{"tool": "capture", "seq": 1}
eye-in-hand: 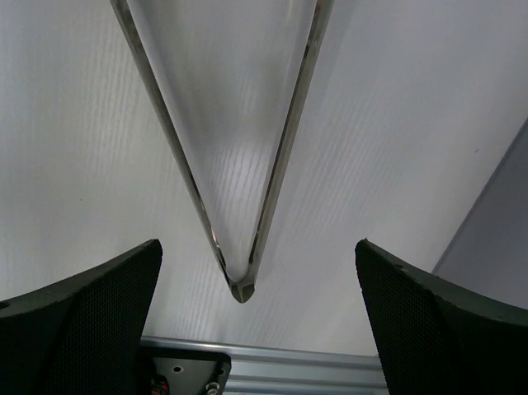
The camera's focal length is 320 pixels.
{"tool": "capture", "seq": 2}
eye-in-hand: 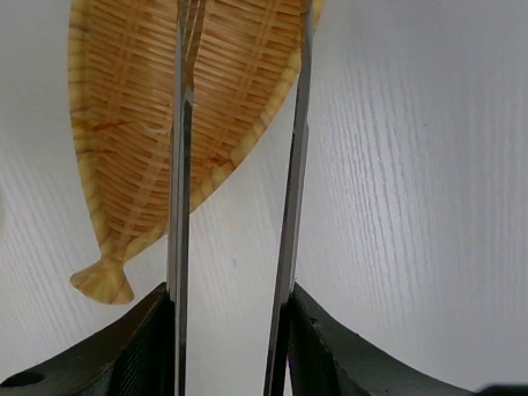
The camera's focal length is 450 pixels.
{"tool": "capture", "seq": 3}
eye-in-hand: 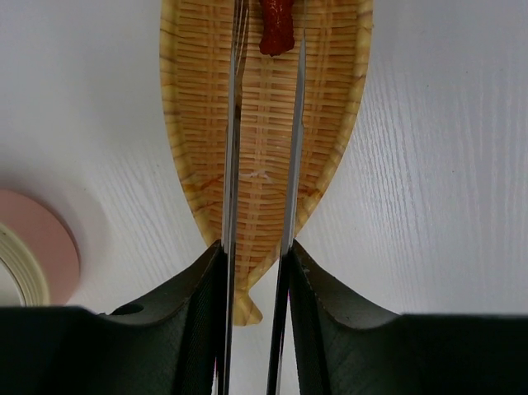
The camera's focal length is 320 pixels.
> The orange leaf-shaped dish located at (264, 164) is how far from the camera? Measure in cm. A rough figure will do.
About 21 centimetres.
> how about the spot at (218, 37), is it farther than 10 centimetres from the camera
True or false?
True.
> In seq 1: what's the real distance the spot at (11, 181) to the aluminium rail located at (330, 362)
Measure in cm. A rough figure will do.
About 32 centimetres.
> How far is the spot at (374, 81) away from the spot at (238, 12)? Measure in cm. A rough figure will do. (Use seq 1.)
About 9 centimetres.
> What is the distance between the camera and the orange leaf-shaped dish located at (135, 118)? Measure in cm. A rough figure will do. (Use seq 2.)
About 23 centimetres.
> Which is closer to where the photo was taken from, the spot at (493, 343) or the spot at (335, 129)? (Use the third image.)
The spot at (493, 343).
